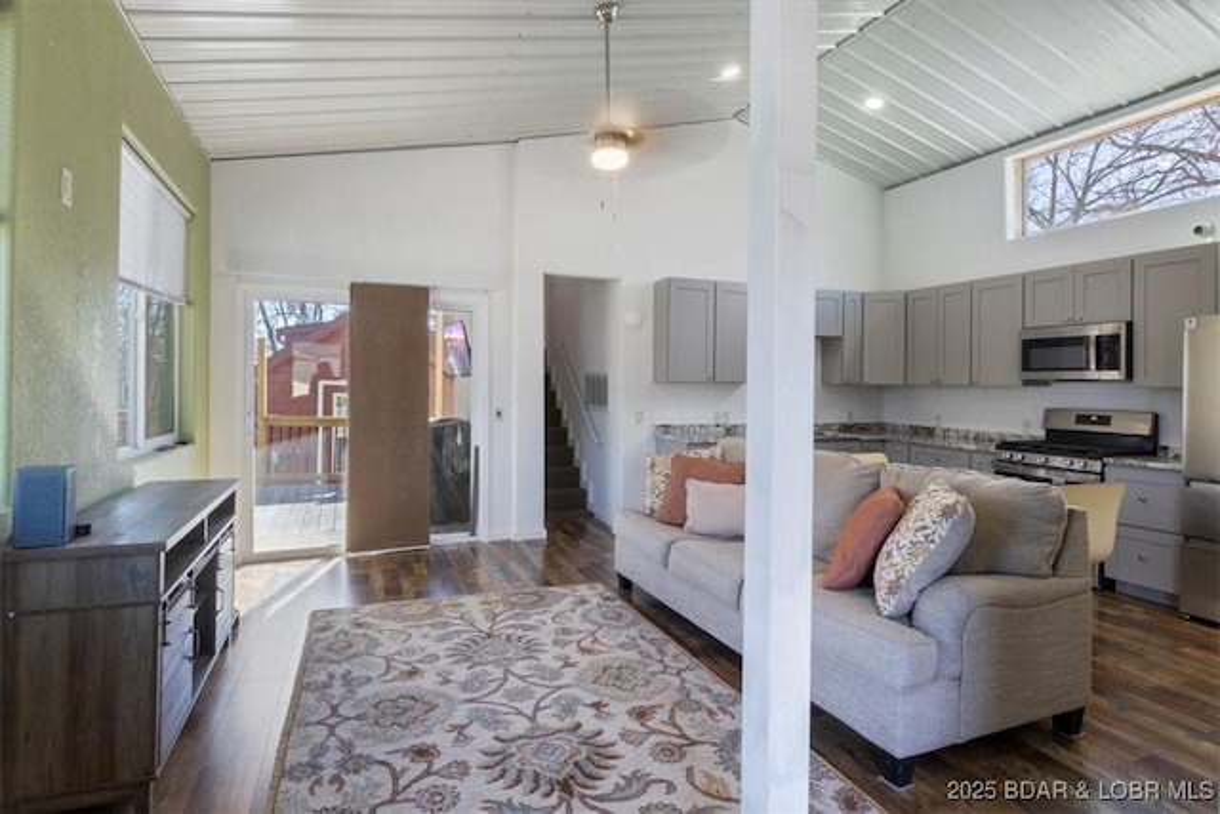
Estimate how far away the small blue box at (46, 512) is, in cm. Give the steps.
Opposite edges: (42, 464), (42, 547)
True size ≈ 25.0 cm
Apparent size = 547 − 464 = 83 px
Focal length ≈ 650 px
Depth = focal length × true size ÷ apparent size = 650 × 25.0 ÷ 83 = 195.8 cm
